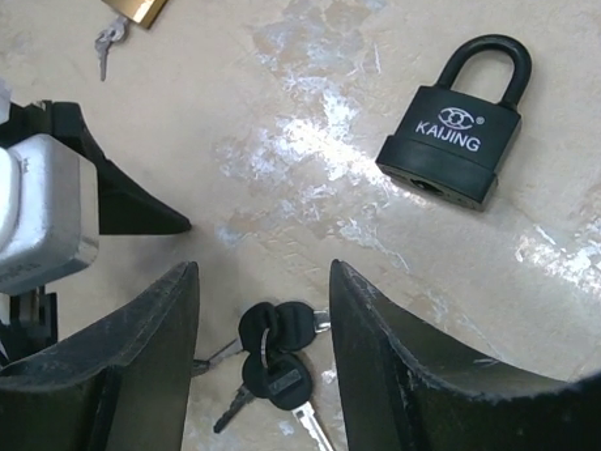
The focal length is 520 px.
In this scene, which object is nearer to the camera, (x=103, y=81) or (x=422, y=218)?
(x=422, y=218)

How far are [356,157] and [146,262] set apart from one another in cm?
15.8

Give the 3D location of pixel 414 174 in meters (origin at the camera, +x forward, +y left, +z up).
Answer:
(0.251, -0.055, 0.025)

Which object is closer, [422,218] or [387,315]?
[387,315]

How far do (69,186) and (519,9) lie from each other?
245 millimetres

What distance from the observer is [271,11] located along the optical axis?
1.130ft

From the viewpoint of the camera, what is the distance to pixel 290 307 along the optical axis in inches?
11.34

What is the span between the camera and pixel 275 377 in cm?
28.0

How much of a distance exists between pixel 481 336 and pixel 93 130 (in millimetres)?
314

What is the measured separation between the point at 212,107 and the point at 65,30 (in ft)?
0.636

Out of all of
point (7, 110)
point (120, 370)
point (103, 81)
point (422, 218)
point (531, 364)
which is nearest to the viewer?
point (120, 370)

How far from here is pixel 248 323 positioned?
0.966 feet

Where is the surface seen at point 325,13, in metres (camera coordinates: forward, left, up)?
(0.326, -0.016, 0.135)

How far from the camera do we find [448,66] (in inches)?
10.65

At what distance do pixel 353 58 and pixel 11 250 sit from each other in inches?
9.03

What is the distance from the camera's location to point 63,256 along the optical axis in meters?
0.155

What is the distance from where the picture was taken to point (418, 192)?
0.913ft

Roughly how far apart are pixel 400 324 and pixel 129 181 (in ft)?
0.735

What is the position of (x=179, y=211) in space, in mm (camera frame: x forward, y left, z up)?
(342, 82, 10)

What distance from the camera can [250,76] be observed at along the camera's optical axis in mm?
341

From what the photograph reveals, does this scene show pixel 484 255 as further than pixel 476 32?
No

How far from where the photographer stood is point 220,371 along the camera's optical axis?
1.002 ft

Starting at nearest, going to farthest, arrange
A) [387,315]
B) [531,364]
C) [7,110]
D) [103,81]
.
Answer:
1. [387,315]
2. [7,110]
3. [531,364]
4. [103,81]
